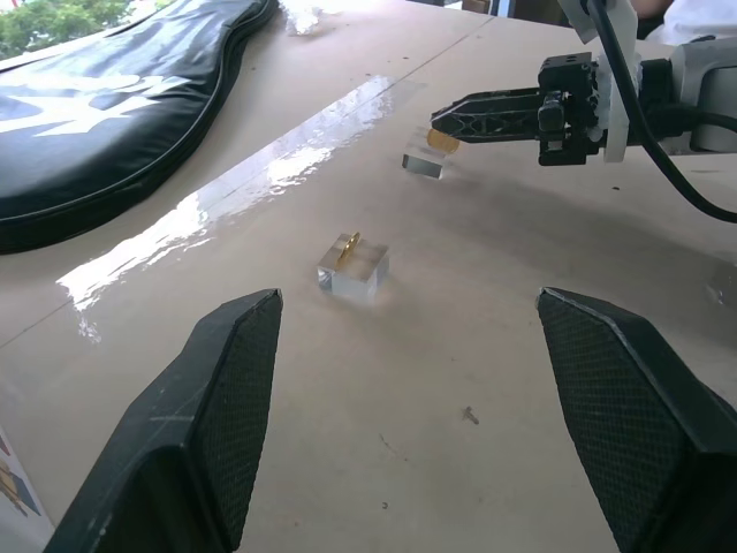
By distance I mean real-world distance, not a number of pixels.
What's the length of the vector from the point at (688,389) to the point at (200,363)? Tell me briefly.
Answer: I get 0.069 m.
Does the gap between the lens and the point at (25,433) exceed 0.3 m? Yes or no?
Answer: No
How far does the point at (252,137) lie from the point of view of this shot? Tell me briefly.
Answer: I'd say 0.371 m.
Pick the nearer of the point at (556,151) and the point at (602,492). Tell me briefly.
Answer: the point at (602,492)
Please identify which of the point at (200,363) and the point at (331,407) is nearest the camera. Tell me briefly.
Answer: The point at (200,363) is in front.
